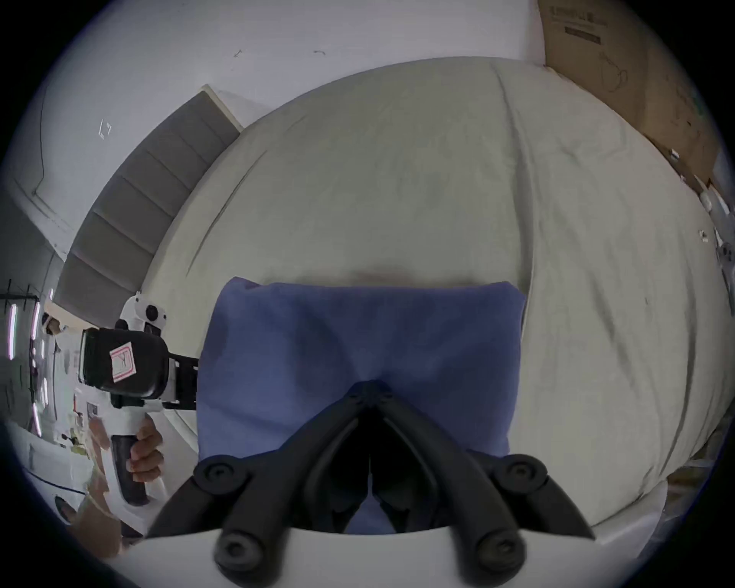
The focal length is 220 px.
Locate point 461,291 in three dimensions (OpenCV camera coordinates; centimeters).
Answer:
(5.6, -0.1, 12.2)

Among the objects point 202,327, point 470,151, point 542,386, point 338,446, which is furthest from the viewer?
point 202,327

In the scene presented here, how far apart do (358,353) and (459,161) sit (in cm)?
20.6

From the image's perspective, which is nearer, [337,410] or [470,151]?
[337,410]

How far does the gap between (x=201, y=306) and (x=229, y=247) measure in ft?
0.30

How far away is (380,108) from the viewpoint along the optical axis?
0.981 feet

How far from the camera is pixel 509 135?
176 mm

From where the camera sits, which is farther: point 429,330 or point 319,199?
point 319,199

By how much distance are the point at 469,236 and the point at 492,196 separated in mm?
50

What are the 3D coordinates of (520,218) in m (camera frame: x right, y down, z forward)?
(0.121, -0.060, 0.138)

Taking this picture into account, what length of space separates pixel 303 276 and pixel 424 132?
23.5 cm

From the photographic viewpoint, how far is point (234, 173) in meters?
0.43

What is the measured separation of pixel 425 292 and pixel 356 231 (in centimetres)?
9.2

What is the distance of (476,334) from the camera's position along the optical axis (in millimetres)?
111

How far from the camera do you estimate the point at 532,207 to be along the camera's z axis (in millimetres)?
137

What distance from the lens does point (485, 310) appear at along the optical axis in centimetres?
11.3

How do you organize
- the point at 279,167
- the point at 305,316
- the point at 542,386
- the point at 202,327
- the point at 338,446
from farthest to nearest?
the point at 279,167 > the point at 202,327 > the point at 305,316 > the point at 542,386 > the point at 338,446

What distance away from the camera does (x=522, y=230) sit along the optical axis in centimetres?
13.4

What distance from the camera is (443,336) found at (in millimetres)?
118

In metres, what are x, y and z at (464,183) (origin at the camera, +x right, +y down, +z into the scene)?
(0.089, -0.101, 0.169)

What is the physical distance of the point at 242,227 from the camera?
27.4cm

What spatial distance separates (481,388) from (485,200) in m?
0.14

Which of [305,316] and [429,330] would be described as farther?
[305,316]
